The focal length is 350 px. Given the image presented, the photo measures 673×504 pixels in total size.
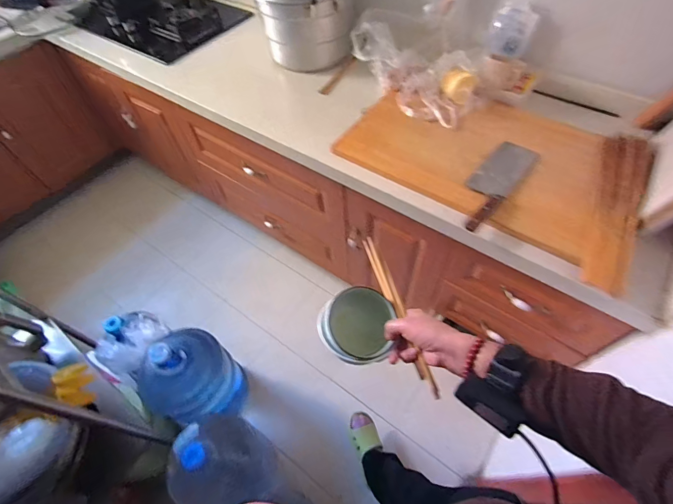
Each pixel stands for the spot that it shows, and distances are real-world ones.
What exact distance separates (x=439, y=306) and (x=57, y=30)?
70.59 inches

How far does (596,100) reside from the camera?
962 mm

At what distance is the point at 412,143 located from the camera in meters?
0.879

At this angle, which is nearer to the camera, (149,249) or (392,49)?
(392,49)

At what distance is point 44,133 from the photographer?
166.8cm

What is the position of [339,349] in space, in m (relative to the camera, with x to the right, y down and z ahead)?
(0.004, 0.136, 0.490)

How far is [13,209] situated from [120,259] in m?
0.554

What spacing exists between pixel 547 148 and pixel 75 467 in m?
1.257

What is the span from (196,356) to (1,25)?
1.732m

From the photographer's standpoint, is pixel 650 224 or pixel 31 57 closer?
pixel 650 224

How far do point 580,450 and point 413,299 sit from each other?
0.781 meters

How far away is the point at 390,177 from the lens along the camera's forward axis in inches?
33.27

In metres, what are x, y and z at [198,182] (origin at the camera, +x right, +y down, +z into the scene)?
(-0.636, -0.322, 1.626)

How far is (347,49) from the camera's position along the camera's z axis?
1.062 m

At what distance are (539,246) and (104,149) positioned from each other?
2.159 m

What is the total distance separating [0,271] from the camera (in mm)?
1518

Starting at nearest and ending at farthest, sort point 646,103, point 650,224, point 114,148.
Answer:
point 650,224 < point 646,103 < point 114,148

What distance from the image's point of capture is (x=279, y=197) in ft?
4.151

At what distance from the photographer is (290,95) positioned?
3.777 ft

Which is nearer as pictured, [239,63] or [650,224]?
[650,224]

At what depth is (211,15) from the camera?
134.2 centimetres

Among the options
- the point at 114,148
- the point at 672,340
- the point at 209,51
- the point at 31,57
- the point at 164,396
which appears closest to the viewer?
the point at 672,340

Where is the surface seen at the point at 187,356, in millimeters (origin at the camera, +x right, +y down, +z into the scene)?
(-421, 295, 997)
